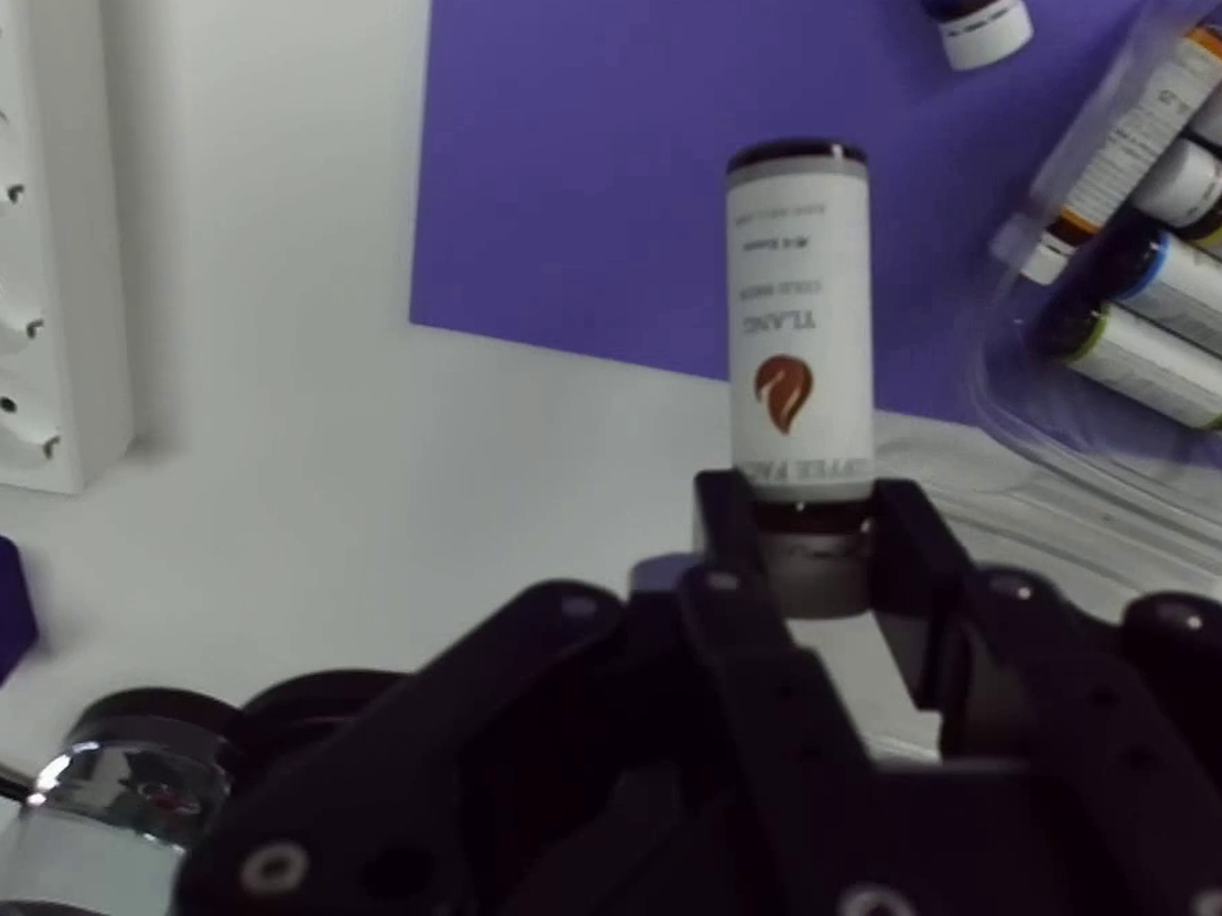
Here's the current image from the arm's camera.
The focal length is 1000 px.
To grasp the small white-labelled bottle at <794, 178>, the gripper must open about 2.4cm.
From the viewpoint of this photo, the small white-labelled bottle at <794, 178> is 16.4cm away.
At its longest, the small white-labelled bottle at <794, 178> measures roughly 7.8cm.
